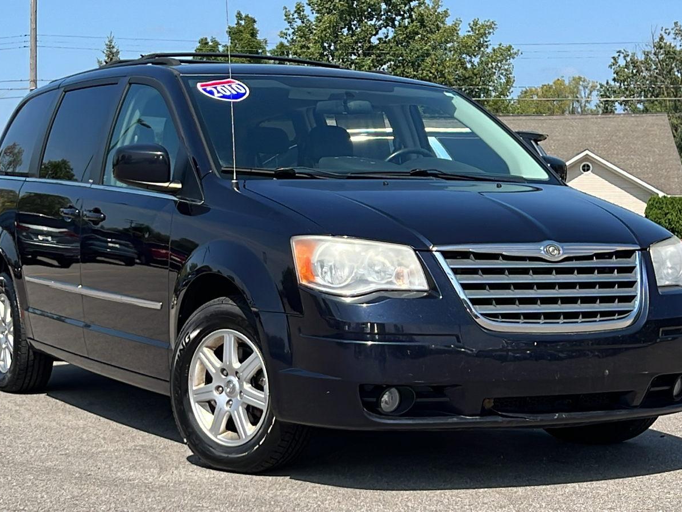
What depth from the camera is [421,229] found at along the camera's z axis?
15.7 ft

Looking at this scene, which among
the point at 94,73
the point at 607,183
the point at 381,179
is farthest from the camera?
the point at 607,183

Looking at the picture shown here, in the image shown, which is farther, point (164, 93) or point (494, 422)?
point (164, 93)

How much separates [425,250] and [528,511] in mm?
1055

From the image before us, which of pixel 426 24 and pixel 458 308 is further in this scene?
pixel 426 24

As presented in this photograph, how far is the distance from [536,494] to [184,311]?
1.75 meters

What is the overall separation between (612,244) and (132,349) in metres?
2.38

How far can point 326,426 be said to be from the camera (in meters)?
4.70

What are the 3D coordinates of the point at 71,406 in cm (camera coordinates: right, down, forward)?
(-160, 89, 716)

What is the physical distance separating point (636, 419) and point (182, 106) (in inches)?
103

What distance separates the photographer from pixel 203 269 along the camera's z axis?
5198 mm

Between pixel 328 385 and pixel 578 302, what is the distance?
1059 mm

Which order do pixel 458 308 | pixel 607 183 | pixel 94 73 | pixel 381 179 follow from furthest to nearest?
1. pixel 607 183
2. pixel 94 73
3. pixel 381 179
4. pixel 458 308

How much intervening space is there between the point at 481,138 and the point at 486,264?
200cm

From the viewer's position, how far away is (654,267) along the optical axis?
5.12 m

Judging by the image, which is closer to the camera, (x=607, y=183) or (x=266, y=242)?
(x=266, y=242)

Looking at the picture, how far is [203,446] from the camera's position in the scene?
205 inches

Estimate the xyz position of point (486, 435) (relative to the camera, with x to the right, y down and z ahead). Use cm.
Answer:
(74, 91, 613)

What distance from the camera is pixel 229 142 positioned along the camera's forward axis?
570cm

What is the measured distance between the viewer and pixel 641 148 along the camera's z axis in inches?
2451

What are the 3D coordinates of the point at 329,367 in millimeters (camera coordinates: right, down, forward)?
(-44, 424, 4621)

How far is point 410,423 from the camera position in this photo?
4.69 m

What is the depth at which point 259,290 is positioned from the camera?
4858mm
